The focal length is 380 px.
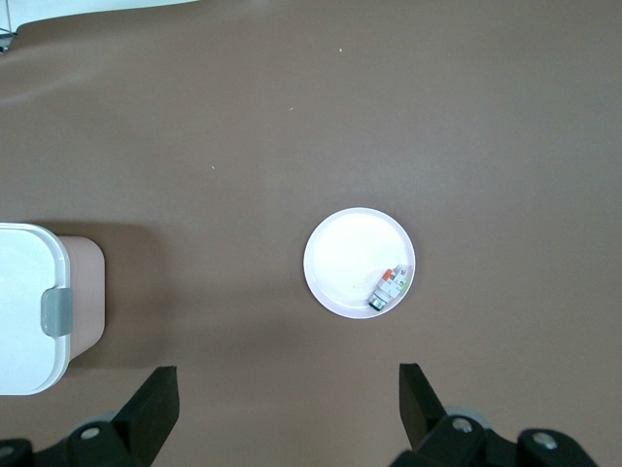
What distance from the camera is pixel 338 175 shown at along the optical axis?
64.0cm

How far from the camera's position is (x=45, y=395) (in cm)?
67.3

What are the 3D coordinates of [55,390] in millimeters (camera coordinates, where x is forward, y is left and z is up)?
(672, 464, -280)

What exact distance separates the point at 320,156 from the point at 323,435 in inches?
19.04

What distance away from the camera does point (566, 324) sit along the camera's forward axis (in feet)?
2.063

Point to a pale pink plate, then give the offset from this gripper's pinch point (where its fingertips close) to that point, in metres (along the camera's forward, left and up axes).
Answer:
(344,258), offset (0.475, -0.064, 0.020)

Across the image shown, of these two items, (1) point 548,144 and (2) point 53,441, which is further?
(2) point 53,441

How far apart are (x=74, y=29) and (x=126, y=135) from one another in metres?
0.208

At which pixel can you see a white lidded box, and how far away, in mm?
(24, 311), 510 mm

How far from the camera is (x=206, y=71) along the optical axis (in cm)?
64.5

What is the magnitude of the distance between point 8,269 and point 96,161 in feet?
0.767

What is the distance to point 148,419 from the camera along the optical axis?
0.400ft

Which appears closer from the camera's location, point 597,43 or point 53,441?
point 597,43

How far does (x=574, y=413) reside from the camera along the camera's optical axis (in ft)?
2.073

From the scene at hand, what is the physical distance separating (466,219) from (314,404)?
1.346 ft

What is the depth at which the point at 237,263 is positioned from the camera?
2.137ft

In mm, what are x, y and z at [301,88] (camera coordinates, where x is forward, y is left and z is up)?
(638, 19, 250)

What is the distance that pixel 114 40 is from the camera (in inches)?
25.62
